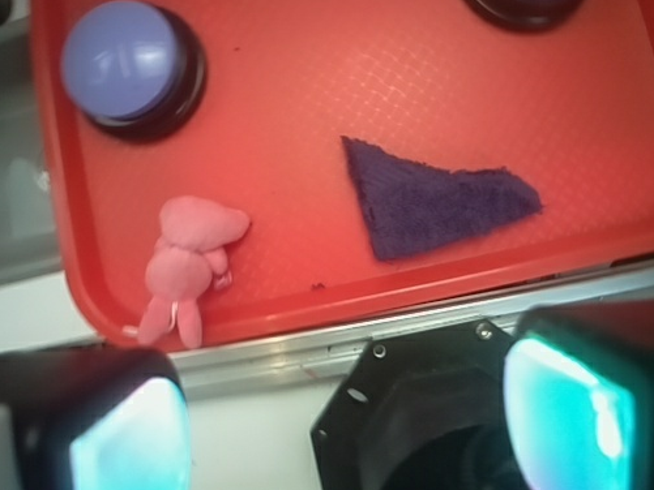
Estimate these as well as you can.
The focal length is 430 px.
[request] If the image were displayed upside down on a monitor, which of the pink plush toy or the lavender-blue button @ <125, 60> would a viewer see further up the screen?
[reply] the pink plush toy
[request] Ranking the objects by how close they appear to the image's bottom edge, closest first, does the lavender-blue button @ <125, 60> rank above the pink plush toy?
[reply] no
